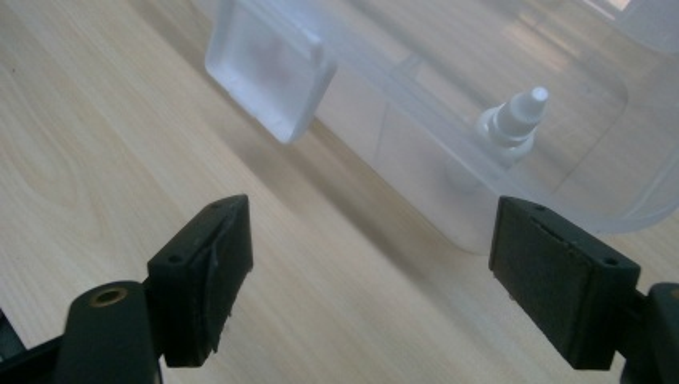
Prompt: Does the point at (56,45) appear deeper in the image than the small white dropper bottle near (514,120)?
[1] No
[2] Yes
Response: 2

Prompt: What's the depth to the point at (404,100)?
[1] 7.7 cm
[2] 23.1 cm
[3] 40.1 cm
[4] 13.4 cm
Response: 4

Prompt: If I'm looking through this camera, how far away is the box wall near (417,144)?
[1] 22.9 cm
[2] 34.2 cm
[3] 51.3 cm
[4] 76.8 cm
Response: 1

Prompt: How far off is the small white dropper bottle near (514,120) from the box wall near (417,144)?
[1] 4.9 cm
[2] 8.2 cm
[3] 23.4 cm
[4] 13.9 cm
Response: 2

Prompt: Is the point at (349,159) less than 33 cm away from where the picture was taken?
[1] No
[2] Yes
Response: 2

Prompt: Say which is more distant from the camera: the point at (478,170) or the point at (346,186).
[1] the point at (478,170)
[2] the point at (346,186)
Response: 2

Prompt: Looking at this photo, what's the depth of the point at (84,165)?
[1] 22.5 cm
[2] 12.3 cm
Response: 1

